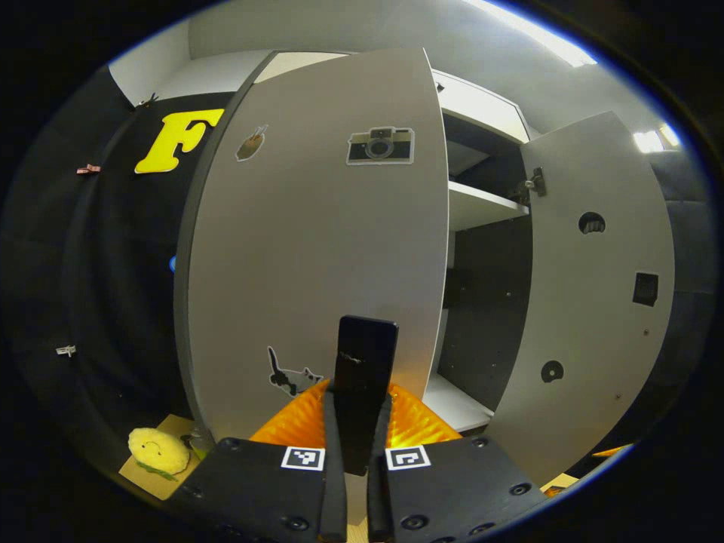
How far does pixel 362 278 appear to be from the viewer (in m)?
0.161

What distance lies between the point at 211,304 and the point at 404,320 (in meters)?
0.184

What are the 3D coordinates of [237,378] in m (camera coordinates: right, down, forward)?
(-0.121, 0.118, 0.191)

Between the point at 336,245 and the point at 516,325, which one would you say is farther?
the point at 516,325

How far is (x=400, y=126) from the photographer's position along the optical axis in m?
0.164

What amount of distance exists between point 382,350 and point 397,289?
5.3cm

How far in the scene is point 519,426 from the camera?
0.263m

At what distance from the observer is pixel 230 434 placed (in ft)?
0.639

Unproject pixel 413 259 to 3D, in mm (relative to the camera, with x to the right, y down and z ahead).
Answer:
(33, -9, 153)

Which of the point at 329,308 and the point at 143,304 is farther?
the point at 143,304

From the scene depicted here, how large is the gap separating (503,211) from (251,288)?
1.369 ft

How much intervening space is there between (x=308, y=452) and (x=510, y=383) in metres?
0.424

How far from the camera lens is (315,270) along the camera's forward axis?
6.82 inches

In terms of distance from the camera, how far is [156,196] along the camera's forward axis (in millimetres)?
490

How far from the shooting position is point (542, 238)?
310 mm

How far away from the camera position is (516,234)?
14.98 inches

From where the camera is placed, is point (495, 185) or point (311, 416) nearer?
point (311, 416)

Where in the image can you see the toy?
(158,449)
